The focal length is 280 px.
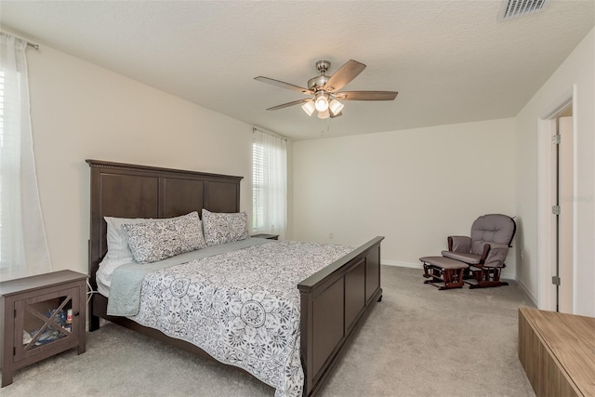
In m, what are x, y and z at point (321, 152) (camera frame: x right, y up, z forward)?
(0.50, 0.96, 5.89)

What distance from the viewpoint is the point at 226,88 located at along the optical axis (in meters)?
3.26

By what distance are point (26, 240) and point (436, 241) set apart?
5.33 meters

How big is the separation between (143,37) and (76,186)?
1487mm

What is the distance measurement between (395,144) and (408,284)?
2.52 metres

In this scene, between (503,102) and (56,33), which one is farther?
(503,102)

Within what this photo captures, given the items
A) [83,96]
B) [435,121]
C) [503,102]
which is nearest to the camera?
[83,96]

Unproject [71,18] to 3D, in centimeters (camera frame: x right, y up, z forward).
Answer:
(-162, 129, 201)

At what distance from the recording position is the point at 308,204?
19.9 feet

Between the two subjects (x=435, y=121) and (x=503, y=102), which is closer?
(x=503, y=102)

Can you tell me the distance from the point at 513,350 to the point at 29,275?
3975mm

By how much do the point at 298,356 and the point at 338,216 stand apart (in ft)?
14.0

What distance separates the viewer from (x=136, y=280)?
89.4 inches

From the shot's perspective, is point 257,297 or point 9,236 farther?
point 9,236

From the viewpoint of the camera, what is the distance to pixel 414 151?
5.04 m

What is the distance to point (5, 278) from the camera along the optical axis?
2.14m

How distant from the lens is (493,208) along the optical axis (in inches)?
178

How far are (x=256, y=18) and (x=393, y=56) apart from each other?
1.25 metres

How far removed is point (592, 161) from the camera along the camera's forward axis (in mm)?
2074

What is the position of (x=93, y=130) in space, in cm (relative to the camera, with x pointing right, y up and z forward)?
(-199, 66, 274)

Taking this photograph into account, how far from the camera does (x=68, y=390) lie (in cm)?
182

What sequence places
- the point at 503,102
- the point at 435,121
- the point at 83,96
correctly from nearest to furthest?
1. the point at 83,96
2. the point at 503,102
3. the point at 435,121

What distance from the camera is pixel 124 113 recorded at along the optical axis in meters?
3.00
